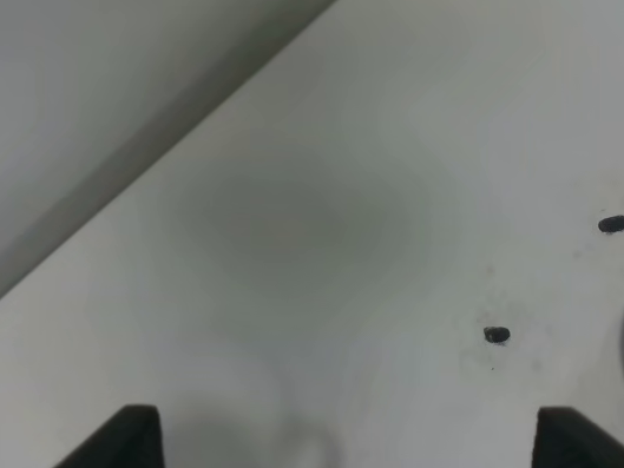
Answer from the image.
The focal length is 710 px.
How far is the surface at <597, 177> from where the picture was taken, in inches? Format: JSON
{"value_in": 14.2}
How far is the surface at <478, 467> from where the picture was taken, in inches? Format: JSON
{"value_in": 13.0}
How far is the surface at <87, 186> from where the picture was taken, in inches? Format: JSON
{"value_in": 18.6}
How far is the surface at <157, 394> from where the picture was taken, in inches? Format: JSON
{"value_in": 14.8}
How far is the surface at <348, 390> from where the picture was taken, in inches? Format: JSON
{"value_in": 13.9}
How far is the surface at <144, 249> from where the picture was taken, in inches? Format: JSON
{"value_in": 15.9}
